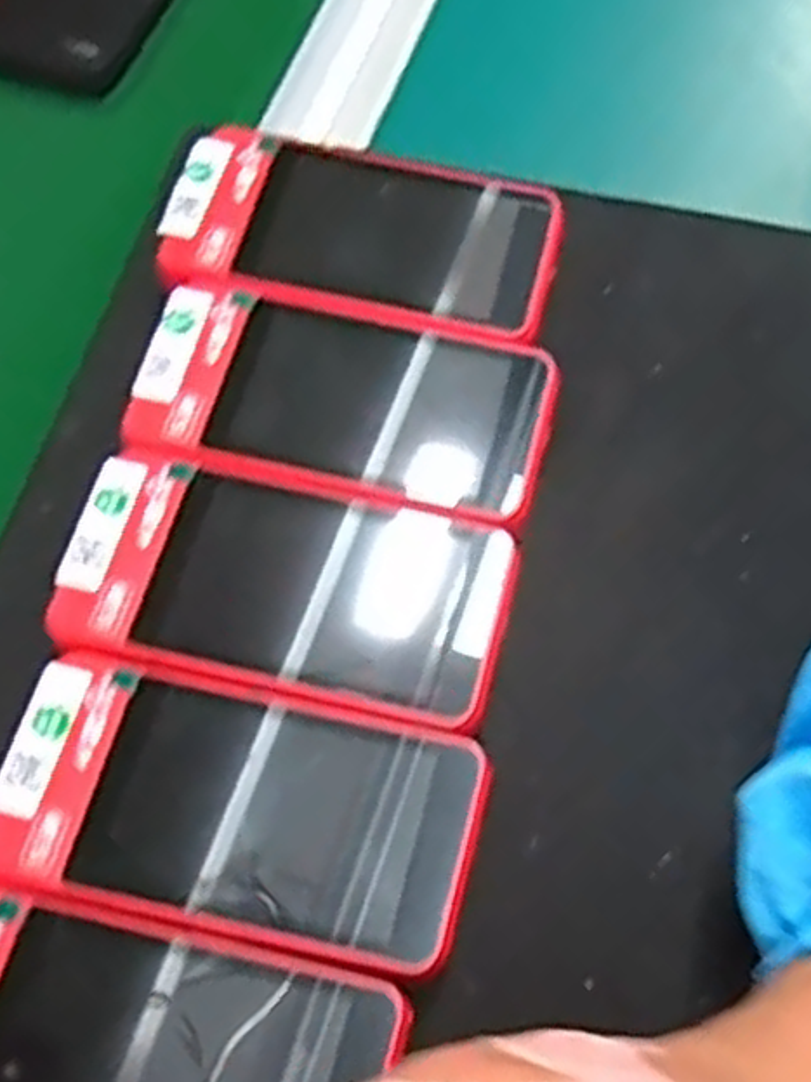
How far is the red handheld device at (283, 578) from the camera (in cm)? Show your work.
Edge pixels: (65, 543), (501, 639)
Actual size ≈ 12.4 cm
Size in the image = √((501 − 65)² + (639 − 543)²) = 446 px
Focal length ≈ 1130 px
Distance = focal length × actual size ÷ size in the image = 1130 × 12.4 ÷ 446 = 31.4 cm
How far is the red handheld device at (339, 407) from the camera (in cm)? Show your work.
Edge pixels: (142, 357), (547, 443)
Actual size ≈ 12.4 cm
Size in the image = √((547 − 142)² + (443 − 357)²) = 414 px
Distance = focal length × actual size ÷ size in the image = 1130 × 12.4 ÷ 414 = 33.8 cm
